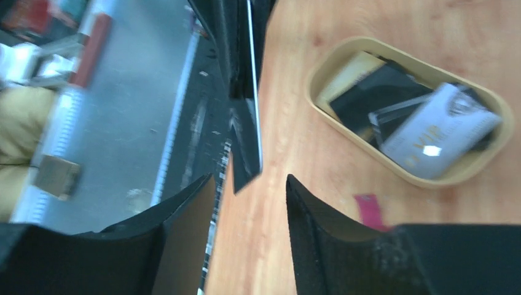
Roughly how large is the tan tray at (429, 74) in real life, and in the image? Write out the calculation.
True size ≈ 19.0 cm
Edge pixels: (311, 74), (493, 156)
Apparent size = √((493 - 311)² + (156 - 74)²) = 200 px
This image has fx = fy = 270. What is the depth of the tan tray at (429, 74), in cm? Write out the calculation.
Distance = focal length × true size / apparent size = 270 × 19.0 / 200 = 25.6 cm
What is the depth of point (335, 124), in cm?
29.3
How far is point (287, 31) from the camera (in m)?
0.409
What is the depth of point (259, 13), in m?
0.082
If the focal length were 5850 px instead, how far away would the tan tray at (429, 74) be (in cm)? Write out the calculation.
Distance = focal length × true size / apparent size = 5850 × 19.0 / 200 = 555.8 cm
